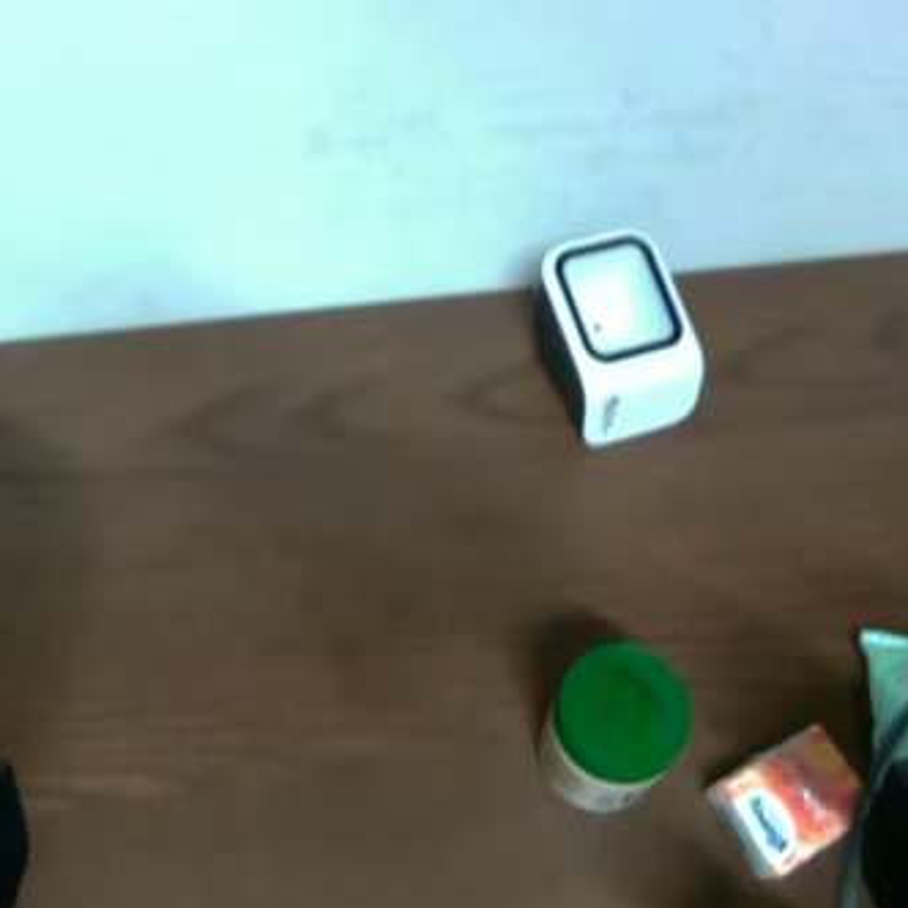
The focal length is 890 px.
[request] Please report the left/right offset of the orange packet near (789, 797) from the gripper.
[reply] About 18.5 cm to the right.
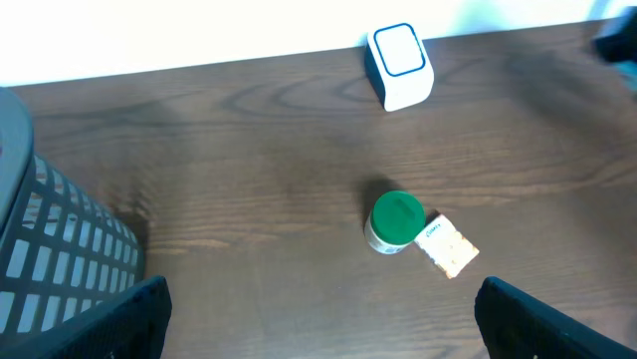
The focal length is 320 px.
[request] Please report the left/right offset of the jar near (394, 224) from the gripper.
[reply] About 9.2 cm to the right.
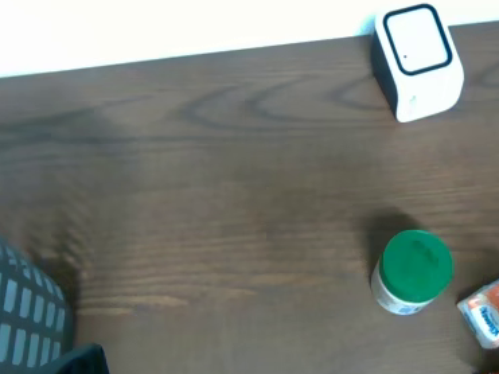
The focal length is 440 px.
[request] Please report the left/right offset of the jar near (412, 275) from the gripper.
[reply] About 9.3 cm to the right.
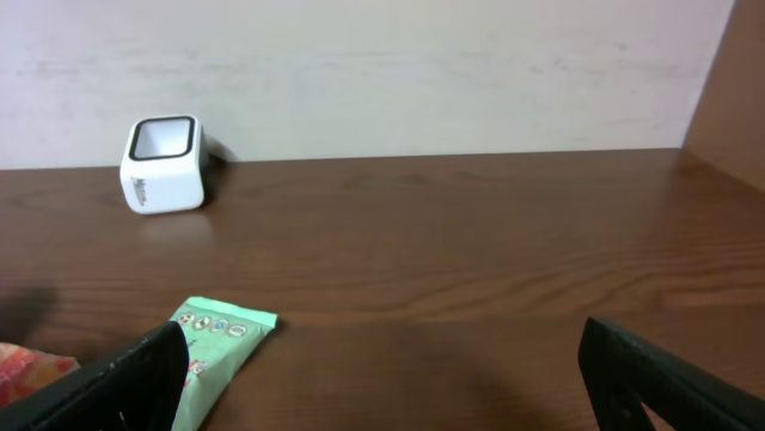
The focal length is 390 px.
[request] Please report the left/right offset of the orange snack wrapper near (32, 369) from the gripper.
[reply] About 22.2 cm to the left.
